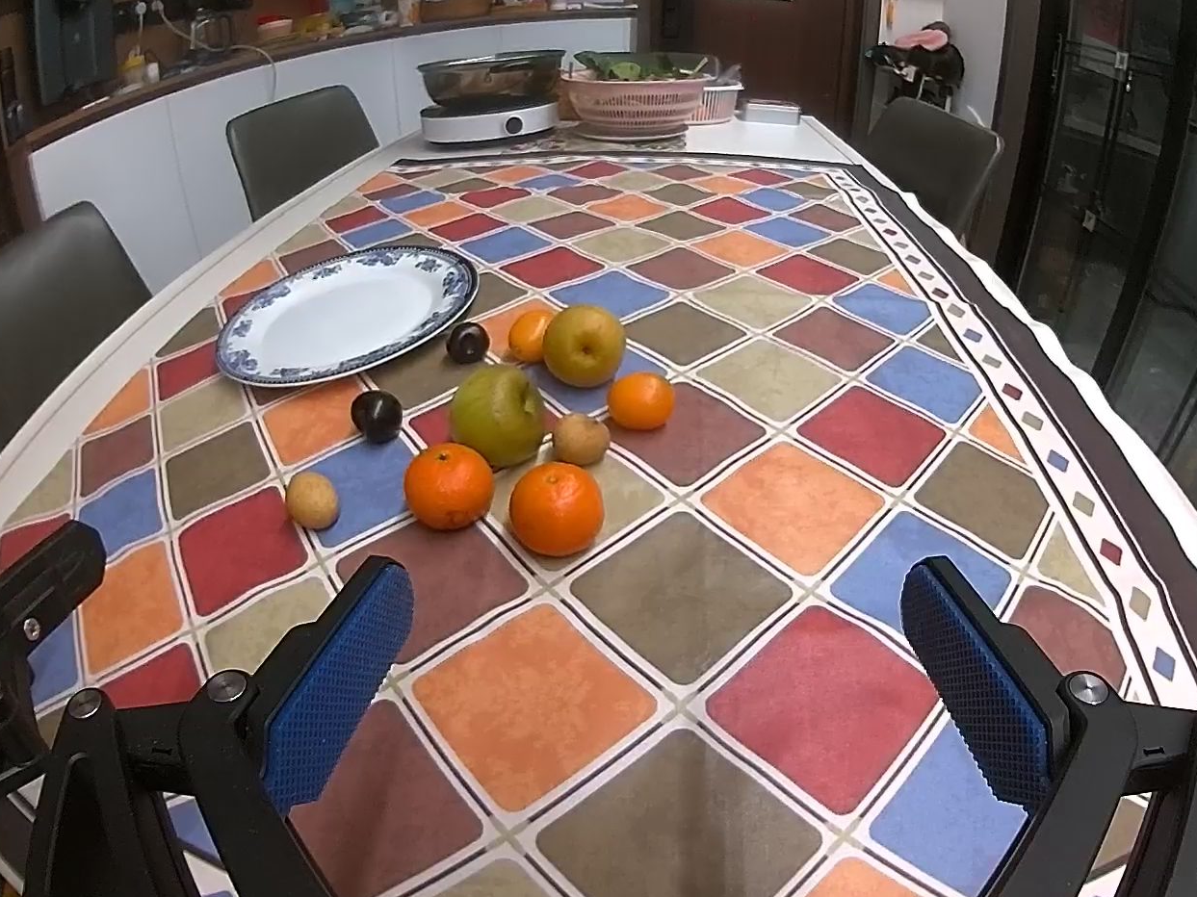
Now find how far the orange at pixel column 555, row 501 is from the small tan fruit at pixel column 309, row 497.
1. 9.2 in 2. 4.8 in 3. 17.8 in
2
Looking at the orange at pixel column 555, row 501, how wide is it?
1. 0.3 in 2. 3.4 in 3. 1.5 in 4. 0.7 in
3
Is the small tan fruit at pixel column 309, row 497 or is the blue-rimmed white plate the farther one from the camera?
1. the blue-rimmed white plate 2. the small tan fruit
1
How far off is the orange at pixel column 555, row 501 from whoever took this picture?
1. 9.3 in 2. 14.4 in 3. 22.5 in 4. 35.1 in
1
